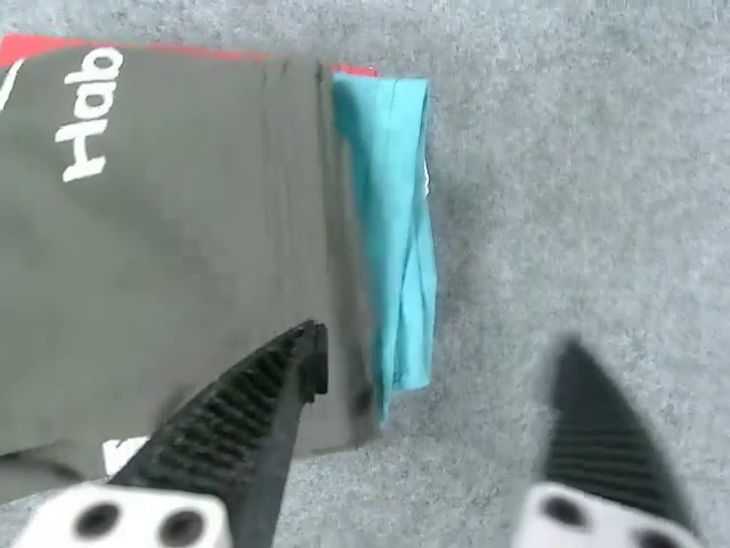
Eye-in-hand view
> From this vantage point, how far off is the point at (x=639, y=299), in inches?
10.9 in.
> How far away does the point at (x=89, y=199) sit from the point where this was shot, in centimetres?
17.6 cm.
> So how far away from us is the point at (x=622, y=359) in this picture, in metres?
0.278 m.
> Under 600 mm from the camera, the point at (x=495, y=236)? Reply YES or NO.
YES.
